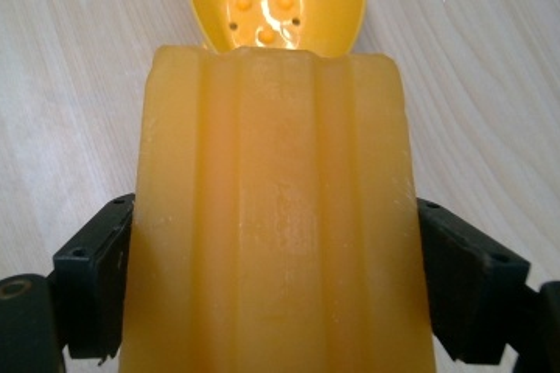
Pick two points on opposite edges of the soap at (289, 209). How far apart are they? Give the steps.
Actual span ≈ 6.6 cm
Opposite edges: (136, 209), (416, 209)
Apparent span = 416 - 136 = 280 px
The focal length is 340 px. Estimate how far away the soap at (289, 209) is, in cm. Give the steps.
Distance from the camera = focal length * actual span / apparent span = 340 * 6.6 / 280 = 8.0 cm
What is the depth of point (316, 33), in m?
0.168
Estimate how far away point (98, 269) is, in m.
0.064
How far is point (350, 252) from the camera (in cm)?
7.6
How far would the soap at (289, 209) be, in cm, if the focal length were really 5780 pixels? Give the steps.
Distance from the camera = focal length * actual span / apparent span = 5780 * 6.6 / 280 = 136.2 cm
